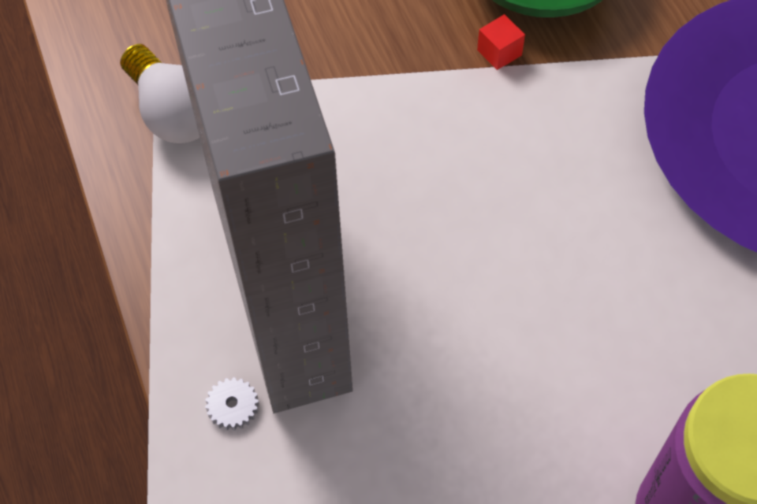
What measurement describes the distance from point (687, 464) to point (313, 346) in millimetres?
230

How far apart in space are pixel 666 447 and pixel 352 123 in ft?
1.21

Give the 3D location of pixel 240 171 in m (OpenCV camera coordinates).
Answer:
(-0.064, -0.037, 0.545)

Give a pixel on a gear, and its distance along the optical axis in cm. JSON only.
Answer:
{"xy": [236, 413], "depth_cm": 78.9}

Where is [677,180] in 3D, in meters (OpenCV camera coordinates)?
(0.217, -0.052, 0.862)

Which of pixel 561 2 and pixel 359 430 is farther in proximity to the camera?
pixel 561 2

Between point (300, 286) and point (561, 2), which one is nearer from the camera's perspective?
point (300, 286)

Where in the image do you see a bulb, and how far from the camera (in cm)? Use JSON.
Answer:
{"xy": [161, 95], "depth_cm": 85.9}

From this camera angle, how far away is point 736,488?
2.015ft

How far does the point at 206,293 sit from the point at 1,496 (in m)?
0.84

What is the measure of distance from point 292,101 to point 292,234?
74mm

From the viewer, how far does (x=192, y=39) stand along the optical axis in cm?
58.3

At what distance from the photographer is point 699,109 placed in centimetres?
90.7

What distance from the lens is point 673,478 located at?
0.66 meters

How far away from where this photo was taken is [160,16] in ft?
3.18

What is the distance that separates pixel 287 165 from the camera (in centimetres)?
54.9

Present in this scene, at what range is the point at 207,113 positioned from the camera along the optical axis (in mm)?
561

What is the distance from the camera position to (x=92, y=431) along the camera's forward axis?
1586mm

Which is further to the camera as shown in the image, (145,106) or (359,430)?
(145,106)
